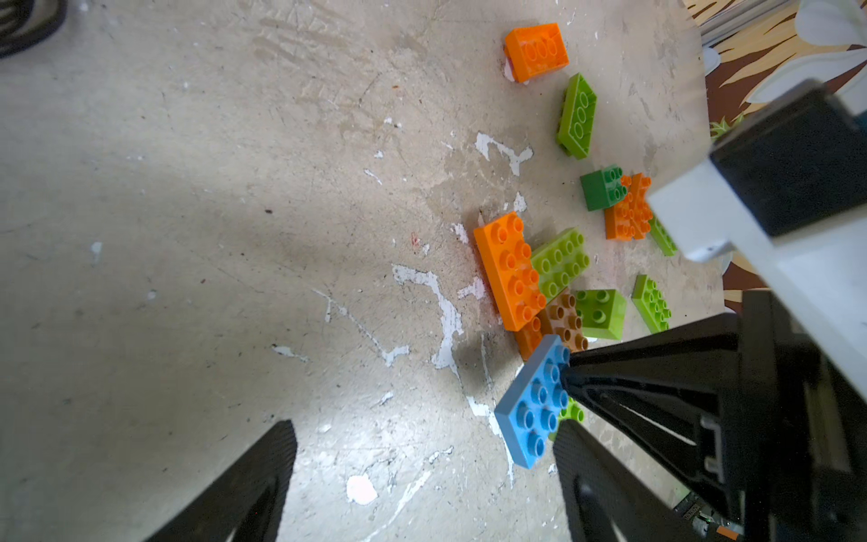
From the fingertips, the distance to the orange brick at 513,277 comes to 11 cm.
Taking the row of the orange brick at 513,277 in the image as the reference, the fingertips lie below it.
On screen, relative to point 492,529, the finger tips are higher.
